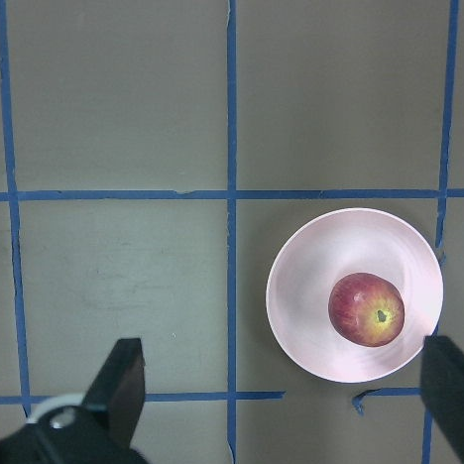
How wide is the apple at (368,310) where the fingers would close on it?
3.0 inches
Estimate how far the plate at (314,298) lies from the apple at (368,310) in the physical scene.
3.1 inches
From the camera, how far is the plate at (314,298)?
20.8 inches
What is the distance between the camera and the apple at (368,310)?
18.3 inches
